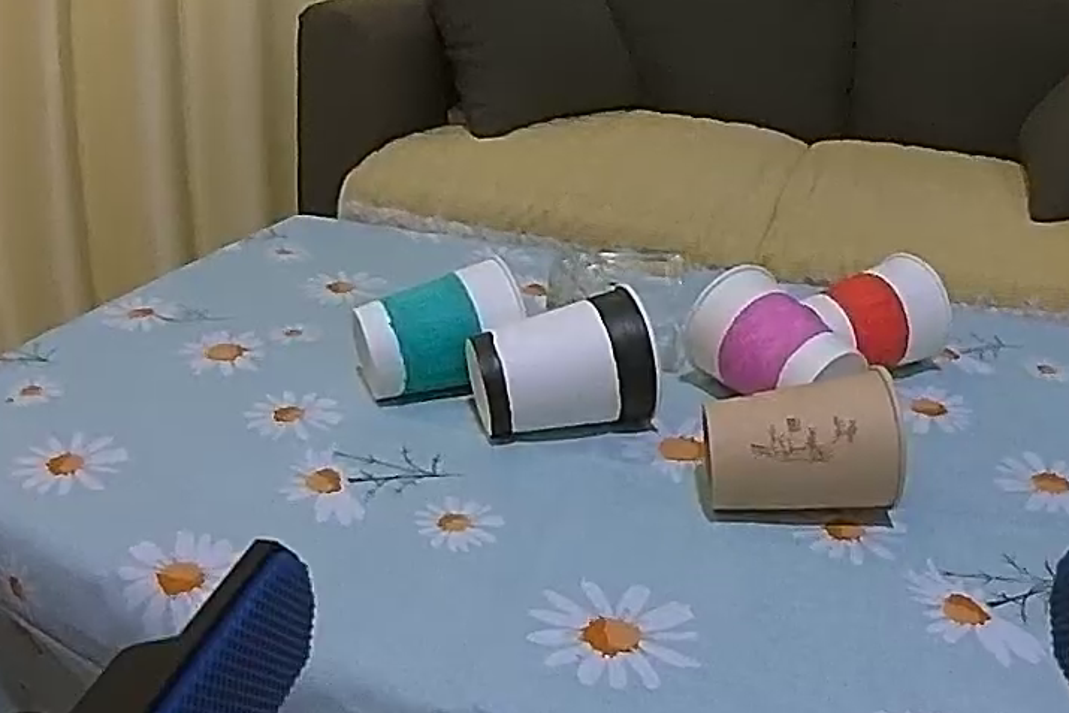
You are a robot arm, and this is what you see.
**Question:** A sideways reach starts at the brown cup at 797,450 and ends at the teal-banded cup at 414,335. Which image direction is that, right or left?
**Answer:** left

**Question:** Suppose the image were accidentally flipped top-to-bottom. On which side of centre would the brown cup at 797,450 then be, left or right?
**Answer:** right

